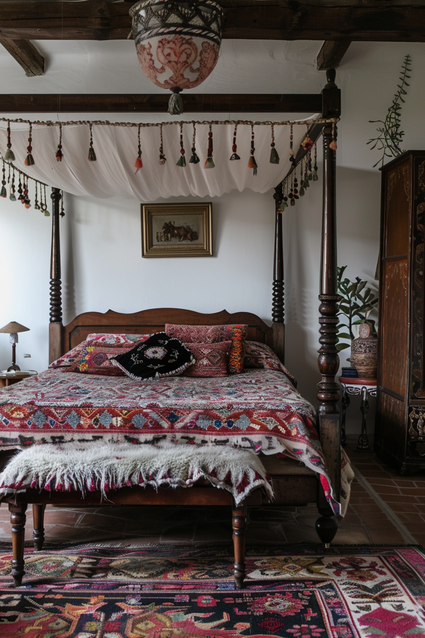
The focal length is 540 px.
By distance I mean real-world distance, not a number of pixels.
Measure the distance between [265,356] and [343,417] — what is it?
1025mm

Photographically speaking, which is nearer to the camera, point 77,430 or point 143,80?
point 77,430

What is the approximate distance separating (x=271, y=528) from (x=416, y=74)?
13.5 feet

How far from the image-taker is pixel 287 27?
9.97 feet

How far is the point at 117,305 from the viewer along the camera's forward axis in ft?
16.7

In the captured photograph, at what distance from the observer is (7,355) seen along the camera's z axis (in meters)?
5.13

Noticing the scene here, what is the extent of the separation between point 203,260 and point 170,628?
11.4 ft

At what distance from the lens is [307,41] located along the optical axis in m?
4.65

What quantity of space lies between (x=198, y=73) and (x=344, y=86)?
3207 mm

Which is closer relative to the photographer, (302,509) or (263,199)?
(302,509)

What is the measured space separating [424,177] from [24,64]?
352 cm

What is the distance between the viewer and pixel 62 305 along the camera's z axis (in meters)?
5.17

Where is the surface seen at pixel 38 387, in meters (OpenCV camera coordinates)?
(-1.11, 0.43, 3.45)

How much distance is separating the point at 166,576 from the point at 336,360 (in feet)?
4.64

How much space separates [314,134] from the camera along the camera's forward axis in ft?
11.5

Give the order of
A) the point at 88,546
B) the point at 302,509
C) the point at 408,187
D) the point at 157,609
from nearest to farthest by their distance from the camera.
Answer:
the point at 157,609 → the point at 88,546 → the point at 302,509 → the point at 408,187

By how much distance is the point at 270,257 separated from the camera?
505 cm

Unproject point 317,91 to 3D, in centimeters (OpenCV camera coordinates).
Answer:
(95, -206, 489)

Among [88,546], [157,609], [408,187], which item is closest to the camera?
[157,609]

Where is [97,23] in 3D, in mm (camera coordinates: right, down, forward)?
(-651, -1667, 3034)

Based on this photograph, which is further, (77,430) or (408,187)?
(408,187)

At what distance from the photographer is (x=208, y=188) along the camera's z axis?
14.4ft

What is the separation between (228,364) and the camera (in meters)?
4.22
